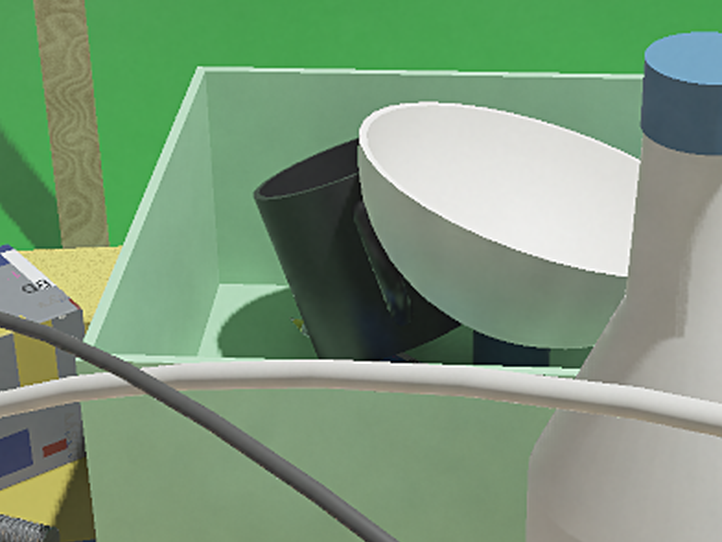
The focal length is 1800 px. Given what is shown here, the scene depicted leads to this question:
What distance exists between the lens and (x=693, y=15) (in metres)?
2.915

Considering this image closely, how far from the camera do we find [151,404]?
0.643m

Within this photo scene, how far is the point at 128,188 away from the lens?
7.933 ft

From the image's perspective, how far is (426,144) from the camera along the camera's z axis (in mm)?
782

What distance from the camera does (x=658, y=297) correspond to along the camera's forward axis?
0.420 m

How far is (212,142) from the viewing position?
0.876 metres

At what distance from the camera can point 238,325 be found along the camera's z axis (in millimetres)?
880

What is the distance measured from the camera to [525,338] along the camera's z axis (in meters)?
0.699

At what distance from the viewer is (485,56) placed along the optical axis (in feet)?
9.143
